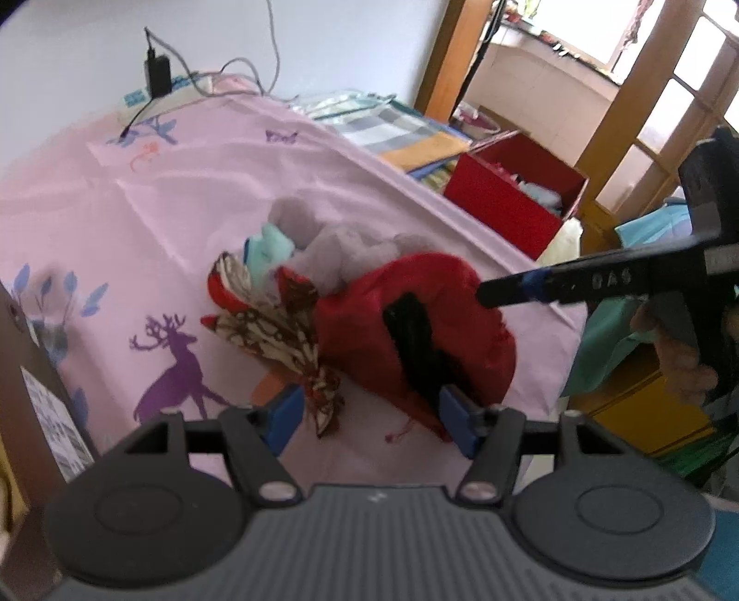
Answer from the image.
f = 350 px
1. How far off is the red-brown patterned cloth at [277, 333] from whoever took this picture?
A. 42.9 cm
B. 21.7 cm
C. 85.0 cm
B. 21.7 cm
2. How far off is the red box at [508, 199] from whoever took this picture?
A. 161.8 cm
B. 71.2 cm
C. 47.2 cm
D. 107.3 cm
C. 47.2 cm
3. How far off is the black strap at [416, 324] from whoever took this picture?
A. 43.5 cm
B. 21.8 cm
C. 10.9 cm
B. 21.8 cm
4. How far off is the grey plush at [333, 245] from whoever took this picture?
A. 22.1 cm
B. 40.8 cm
A. 22.1 cm
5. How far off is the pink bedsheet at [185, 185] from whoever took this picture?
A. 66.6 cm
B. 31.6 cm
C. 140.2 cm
B. 31.6 cm
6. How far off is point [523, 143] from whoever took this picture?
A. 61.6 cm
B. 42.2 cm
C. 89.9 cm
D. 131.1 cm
A. 61.6 cm
